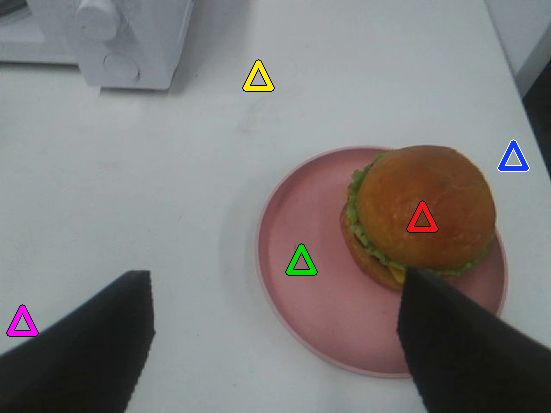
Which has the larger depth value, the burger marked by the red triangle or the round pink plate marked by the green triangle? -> round pink plate
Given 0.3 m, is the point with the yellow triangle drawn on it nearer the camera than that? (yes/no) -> no
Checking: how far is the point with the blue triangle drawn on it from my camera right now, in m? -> 0.465
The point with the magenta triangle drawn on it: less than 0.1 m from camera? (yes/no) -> no
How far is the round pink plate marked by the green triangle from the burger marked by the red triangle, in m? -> 0.122
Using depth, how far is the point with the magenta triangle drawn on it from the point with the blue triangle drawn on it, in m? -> 0.495
